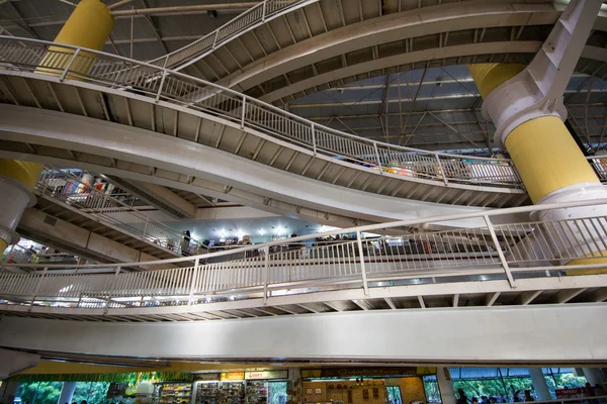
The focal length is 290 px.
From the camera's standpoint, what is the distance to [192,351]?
652 centimetres

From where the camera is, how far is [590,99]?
21062 millimetres

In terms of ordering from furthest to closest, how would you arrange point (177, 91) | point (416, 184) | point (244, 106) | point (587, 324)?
point (177, 91) > point (416, 184) > point (244, 106) > point (587, 324)

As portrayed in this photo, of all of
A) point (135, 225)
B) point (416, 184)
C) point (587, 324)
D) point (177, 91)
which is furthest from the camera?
point (135, 225)

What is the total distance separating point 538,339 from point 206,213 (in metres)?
17.8

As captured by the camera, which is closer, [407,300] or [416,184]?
[407,300]

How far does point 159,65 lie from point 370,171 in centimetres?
1024

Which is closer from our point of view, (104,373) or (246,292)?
(246,292)

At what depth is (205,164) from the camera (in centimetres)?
806

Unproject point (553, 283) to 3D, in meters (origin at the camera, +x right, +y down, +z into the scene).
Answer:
(3.73, 1.21, 4.36)

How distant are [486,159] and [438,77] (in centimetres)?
1208

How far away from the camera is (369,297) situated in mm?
4926

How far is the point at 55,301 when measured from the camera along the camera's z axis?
8469 mm

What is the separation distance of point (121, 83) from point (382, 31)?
26.1 feet

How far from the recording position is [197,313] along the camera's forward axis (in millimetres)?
6324

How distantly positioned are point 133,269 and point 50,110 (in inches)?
392

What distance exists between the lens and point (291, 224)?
65.7 ft

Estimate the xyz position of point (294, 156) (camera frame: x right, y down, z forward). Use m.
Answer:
(-0.25, -1.36, 8.67)

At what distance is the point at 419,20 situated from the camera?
950 cm

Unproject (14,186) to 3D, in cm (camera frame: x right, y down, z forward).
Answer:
(-926, -50, 938)

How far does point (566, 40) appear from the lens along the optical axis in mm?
8406

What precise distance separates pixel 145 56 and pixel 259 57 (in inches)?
501

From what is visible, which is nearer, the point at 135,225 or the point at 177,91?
the point at 177,91
